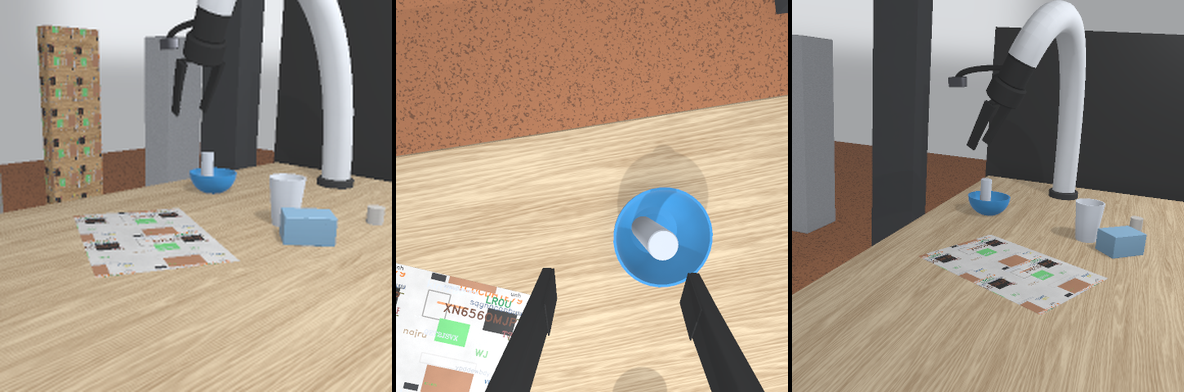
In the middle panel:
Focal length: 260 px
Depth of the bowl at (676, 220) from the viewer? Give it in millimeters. 312 millimeters.
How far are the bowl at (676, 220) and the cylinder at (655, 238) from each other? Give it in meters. 0.100 meters.
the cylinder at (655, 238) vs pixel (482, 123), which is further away Pixel (482, 123).
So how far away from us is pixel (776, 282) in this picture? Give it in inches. 12.8 inches.
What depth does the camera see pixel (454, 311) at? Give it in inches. 12.6 inches.
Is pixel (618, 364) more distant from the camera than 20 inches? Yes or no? No.
